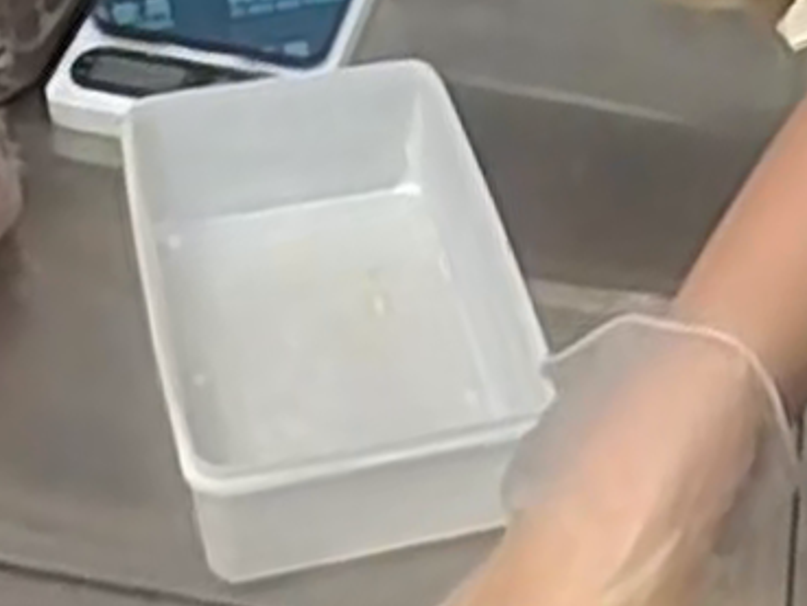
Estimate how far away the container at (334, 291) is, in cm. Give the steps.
Edge pixels: (291, 80), (393, 554)
Real size ~ 20.8 cm
Apparent size = sqrt((393 - 291)**2 + (554 - 80)**2) = 485 px
Focal length ~ 1740 px
Distance = focal length * real size / apparent size = 1740 * 20.8 / 485 = 74.6 cm
